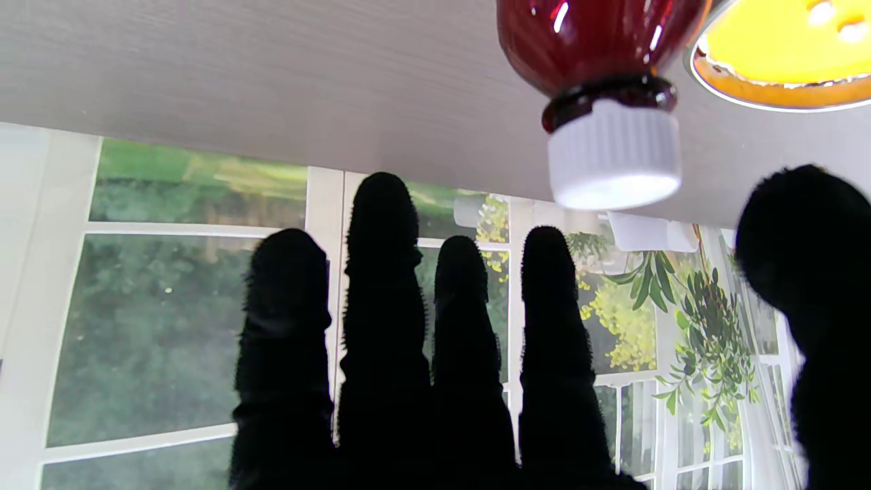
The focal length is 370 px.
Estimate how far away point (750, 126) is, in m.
0.352
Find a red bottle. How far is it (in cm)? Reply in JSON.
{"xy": [588, 48], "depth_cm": 8.3}
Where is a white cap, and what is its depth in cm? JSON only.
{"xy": [612, 148], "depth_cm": 8.0}
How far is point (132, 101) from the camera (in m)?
0.307
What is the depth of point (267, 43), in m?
0.243
